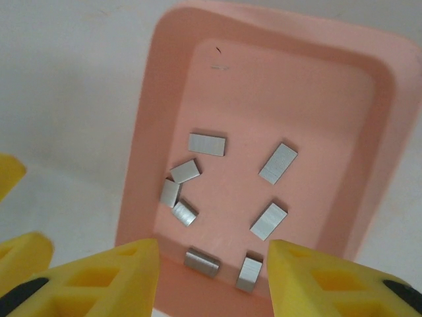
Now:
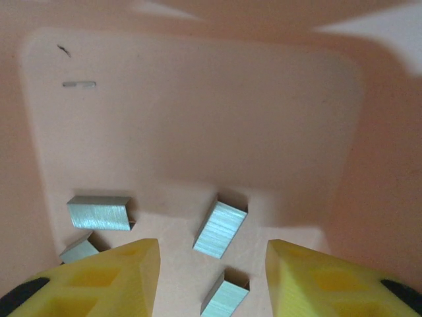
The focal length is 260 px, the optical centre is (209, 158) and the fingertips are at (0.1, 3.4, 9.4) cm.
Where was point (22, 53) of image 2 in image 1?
[195, 48]
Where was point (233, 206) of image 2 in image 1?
[290, 147]
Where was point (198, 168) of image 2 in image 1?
[273, 123]
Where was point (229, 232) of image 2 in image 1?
[284, 165]
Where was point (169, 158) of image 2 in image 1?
[257, 116]
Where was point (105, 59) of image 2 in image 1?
[238, 57]
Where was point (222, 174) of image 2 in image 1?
[287, 128]
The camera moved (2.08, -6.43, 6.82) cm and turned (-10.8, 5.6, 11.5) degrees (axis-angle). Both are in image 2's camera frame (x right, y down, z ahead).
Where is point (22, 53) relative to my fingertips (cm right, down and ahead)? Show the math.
Match in image 1: (195, 48)
Lens distortion: small
With the camera's turn undone = (195, 48) rotated by (10.8, -5.6, -11.5) degrees = (137, -9)
Shift in x = 137 - 22 = 115 px
Pixels from centre = 137 - 209 = -72 px
Depth = (focal length × move right - pixels from centre × move ahead) / shift = (260 × 2.08 - (-72) × 6.82) / 115 = (540.8 - (-491.04)) / 115 = 1031.84 / 115 = 9.0 cm
Right of the camera ≈ -6.6 cm
Down from the camera ≈ -3.7 cm
From the fingertips = (right, down, depth) - fingertips = (-6.6, -3.7, 9.0) - (0.1, 3.4, 9.4) = (-6.7, -7.1, -0.4) cm
Between the fingers? no
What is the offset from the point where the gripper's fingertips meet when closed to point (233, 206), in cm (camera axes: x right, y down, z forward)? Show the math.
Match in image 1: (290, 147)
Lens distortion: small
With the camera's turn undone = (290, 147) rotated by (10.8, -5.6, -11.5) degrees = (256, 84)
Shift in y = 84 - 206 = -122 px
Pixels from centre = 84 - 158 = -74 px
Depth = (focal length × move down - pixels from centre × move ahead) / shift = (260 × (-6.43) - (-74) × 6.82) / (-122) = (-1671.8 - (-504.68)) / (-122) = -1167.12 / (-122) = 9.6 cm
Right of the camera = (x - centre x) × depth / focal length = (233 - 209) × 9.6 / 260 = 0.9 cm
Down from the camera = (y - centre y) × depth / focal length = (206 - 158) × 9.6 / 260 = 1.8 cm
From the fingertips = (right, down, depth) - fingertips = (0.9, 1.8, 9.6) - (0.1, 3.4, 9.4) = (0.8, -1.6, 0.2) cm
Between the fingers? maybe
